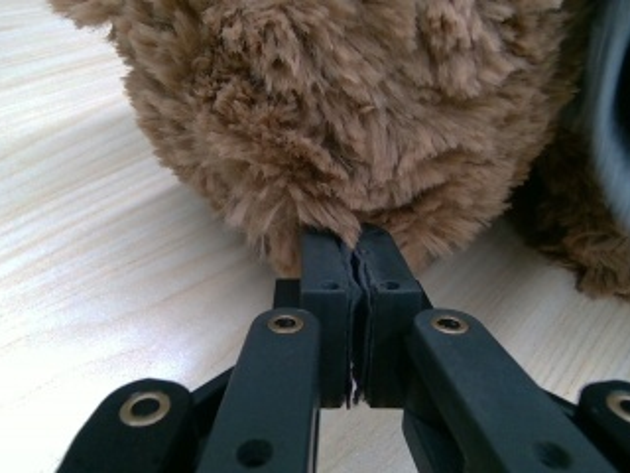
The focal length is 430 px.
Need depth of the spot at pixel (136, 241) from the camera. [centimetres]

15.1 centimetres.

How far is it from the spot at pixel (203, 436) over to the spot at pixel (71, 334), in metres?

0.083 metres.

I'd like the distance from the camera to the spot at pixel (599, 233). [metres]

0.153 metres.

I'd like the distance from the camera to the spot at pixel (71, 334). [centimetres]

12.5 centimetres.

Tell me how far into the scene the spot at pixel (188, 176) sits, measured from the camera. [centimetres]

12.0 centimetres.

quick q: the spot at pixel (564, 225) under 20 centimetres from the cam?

Yes.

